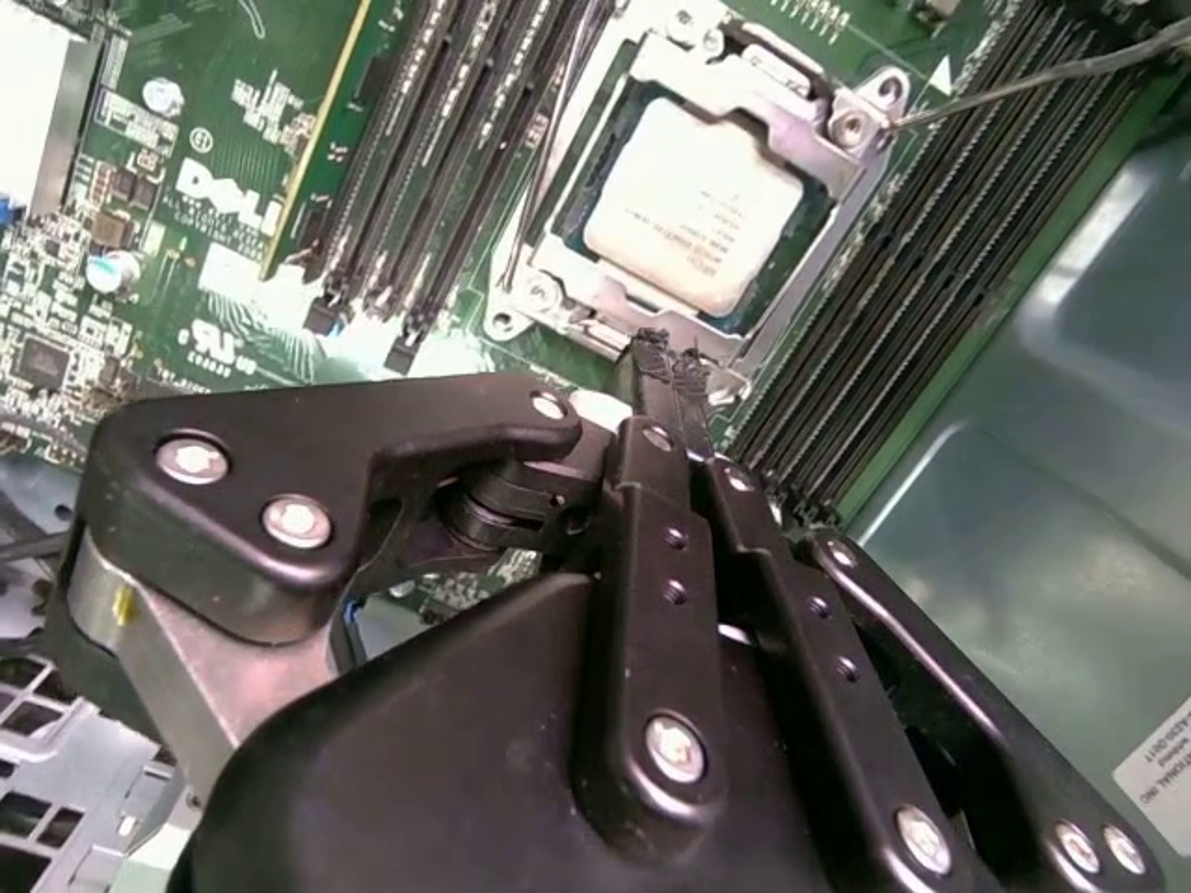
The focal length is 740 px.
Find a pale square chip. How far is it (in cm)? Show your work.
Pixel: (693, 213)
Edge pixels: (652, 283), (738, 126)
Size in the image = √((738 - 652)² + (283 - 126)²) = 179 px
True size ≈ 4.1 cm
Distance from the camera = focal length · true size / size in the image = 740 · 4.1 / 179 = 16.9 cm
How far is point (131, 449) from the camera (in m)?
0.068
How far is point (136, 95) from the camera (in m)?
0.169
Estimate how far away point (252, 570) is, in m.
0.065
